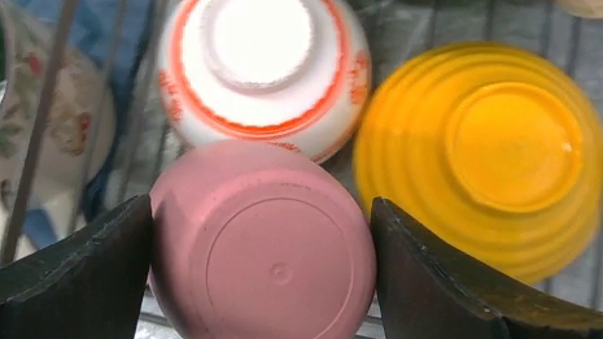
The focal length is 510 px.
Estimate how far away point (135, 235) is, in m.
0.129
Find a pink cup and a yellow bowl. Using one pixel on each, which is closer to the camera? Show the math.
Pink cup: pixel (263, 274), depth ≈ 12.4 cm
Yellow bowl: pixel (483, 140), depth ≈ 21.5 cm
Compare the depths: 12.4 < 21.5
Answer: pink cup
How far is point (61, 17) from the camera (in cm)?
19.5
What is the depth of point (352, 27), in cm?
24.1
